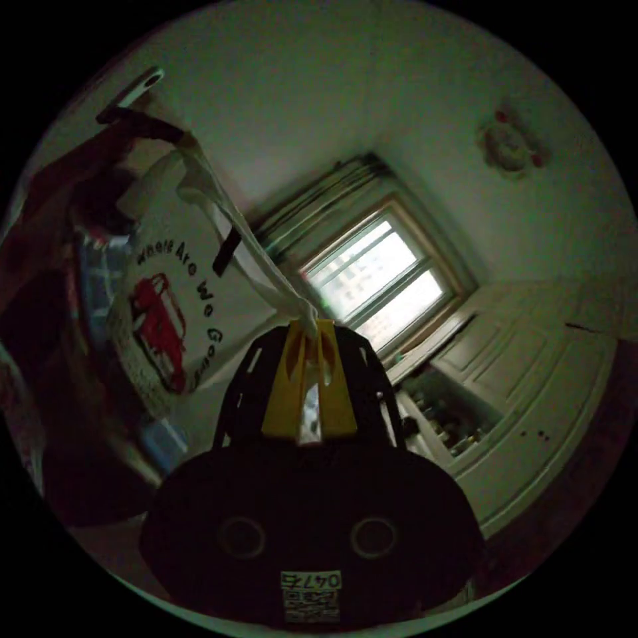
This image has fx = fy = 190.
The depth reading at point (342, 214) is 6.8 feet.
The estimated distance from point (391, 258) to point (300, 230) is 4.0 feet.
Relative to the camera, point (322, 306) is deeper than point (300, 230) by 1.1 feet.
